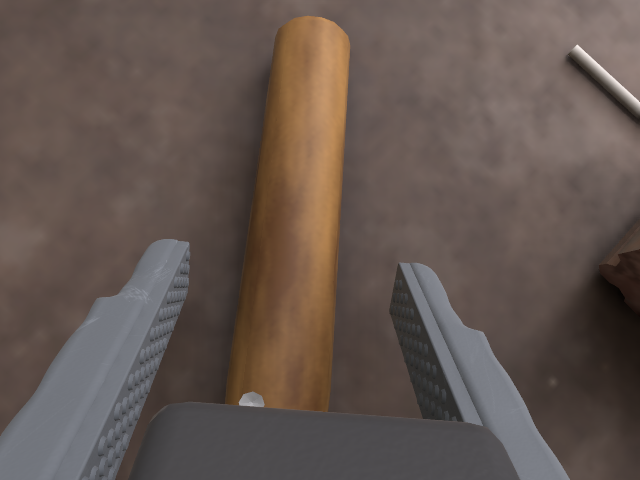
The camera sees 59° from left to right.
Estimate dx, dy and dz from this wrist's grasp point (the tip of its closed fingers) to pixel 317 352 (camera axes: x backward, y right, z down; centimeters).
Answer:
(-0.1, 0.7, 2.3)

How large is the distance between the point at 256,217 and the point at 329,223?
0.077 feet

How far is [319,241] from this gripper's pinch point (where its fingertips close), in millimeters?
15

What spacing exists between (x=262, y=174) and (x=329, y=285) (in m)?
0.042

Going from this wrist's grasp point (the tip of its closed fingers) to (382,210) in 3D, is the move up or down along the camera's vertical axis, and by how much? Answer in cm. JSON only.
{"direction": "up", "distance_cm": 2.2}

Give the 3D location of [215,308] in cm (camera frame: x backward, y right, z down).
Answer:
(-19.4, -3.6, 2.4)

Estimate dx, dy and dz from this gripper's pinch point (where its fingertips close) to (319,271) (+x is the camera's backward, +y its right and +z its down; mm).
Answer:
(-5, 8, -1)

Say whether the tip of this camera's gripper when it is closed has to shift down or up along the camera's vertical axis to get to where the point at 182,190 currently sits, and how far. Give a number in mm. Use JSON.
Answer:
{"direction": "up", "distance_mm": 29}

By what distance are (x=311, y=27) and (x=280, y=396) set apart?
4.69 inches

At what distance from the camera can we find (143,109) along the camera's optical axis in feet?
0.667

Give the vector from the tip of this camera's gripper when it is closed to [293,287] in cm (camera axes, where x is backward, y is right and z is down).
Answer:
(0.0, 0.0, 0.3)

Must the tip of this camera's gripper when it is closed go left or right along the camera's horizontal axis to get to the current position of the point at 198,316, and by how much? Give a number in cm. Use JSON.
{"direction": "left", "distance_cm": 3.4}

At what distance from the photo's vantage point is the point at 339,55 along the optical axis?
0.624ft

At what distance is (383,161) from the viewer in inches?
8.24

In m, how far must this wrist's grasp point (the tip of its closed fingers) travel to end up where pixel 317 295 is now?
0.010

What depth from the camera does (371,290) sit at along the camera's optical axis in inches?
7.89

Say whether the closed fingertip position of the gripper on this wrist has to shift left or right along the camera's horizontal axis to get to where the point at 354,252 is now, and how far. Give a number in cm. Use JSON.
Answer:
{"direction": "right", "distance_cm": 2.1}

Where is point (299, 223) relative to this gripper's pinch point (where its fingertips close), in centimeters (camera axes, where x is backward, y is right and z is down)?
(-0.5, 0.2, -1.6)

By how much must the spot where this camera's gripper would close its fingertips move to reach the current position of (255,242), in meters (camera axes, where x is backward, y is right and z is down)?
(-0.008, -0.012, -0.010)

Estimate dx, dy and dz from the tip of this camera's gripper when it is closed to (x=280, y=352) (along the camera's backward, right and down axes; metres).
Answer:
(0.004, -0.003, 0.022)
